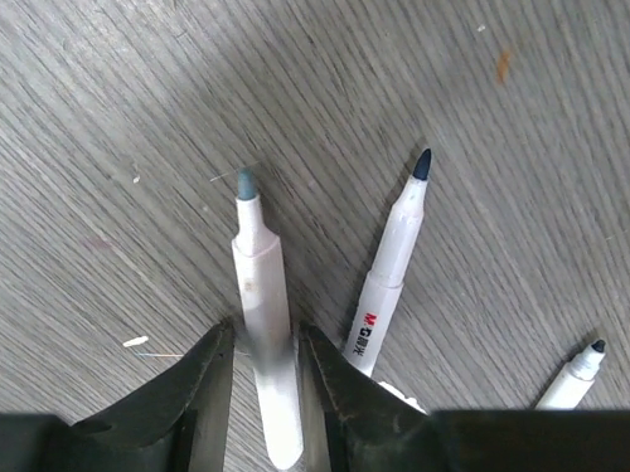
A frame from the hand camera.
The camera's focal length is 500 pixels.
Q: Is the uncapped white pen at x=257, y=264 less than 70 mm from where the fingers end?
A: Yes
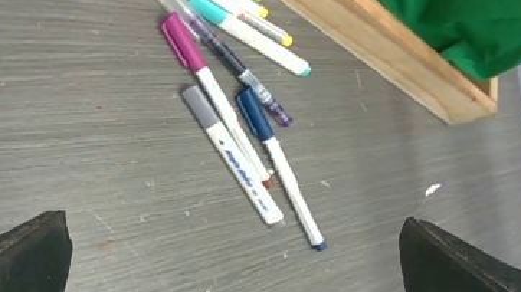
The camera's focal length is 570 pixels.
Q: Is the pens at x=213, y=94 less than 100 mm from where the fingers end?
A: No
